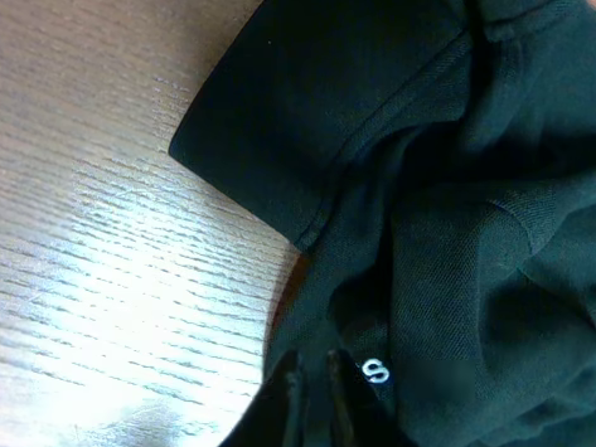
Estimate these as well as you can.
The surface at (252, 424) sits 6.2 centimetres from the camera.
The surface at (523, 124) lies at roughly 17.2 centimetres from the camera.
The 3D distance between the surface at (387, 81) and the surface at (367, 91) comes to 1.0 centimetres.
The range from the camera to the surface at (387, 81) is 17.0 centimetres.
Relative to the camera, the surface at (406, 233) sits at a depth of 15.3 centimetres.
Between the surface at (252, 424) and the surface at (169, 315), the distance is 13.0 centimetres.
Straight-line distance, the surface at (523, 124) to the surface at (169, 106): 14.8 centimetres.
